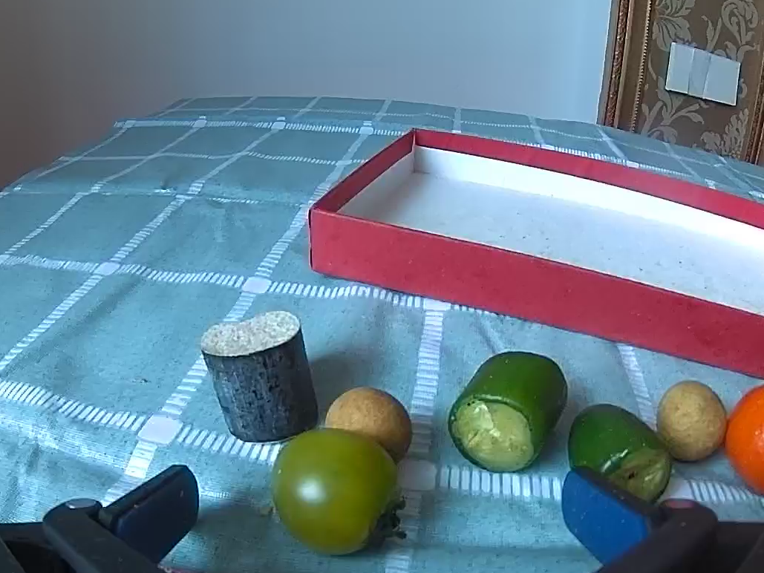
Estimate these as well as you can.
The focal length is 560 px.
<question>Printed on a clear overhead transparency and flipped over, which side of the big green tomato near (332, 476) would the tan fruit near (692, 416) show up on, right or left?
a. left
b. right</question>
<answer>a</answer>
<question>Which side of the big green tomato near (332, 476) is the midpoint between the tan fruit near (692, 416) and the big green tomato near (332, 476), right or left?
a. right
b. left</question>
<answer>a</answer>
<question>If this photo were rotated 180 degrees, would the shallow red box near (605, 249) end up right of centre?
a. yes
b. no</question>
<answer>b</answer>
